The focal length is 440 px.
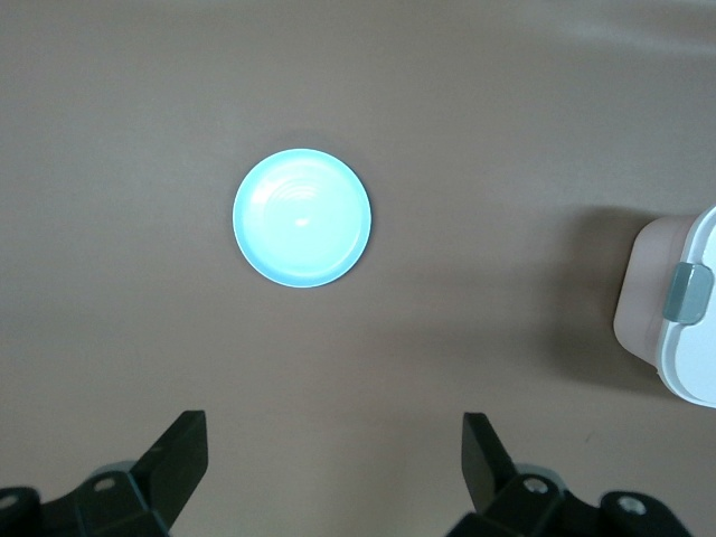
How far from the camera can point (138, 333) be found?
24.23 inches

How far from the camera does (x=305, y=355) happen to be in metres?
0.62

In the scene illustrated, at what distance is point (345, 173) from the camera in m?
0.58

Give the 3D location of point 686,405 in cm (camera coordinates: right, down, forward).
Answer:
(48.0, 19.6, 63.5)

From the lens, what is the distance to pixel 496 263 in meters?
0.61

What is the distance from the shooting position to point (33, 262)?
602 millimetres

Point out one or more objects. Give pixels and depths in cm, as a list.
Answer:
- blue plate (301, 218): 59.5 cm

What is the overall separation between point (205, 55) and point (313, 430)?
542 mm

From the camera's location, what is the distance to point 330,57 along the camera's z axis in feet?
1.89

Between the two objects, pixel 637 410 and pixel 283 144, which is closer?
pixel 283 144

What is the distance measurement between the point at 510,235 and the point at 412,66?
0.27 m

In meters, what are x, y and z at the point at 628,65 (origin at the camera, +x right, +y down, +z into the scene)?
(0.360, -0.280, 0.579)

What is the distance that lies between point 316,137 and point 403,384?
0.37 metres

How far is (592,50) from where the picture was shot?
0.58m

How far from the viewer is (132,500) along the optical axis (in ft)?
0.33

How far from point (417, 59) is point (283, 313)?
391mm

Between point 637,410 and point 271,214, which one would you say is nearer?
point 271,214
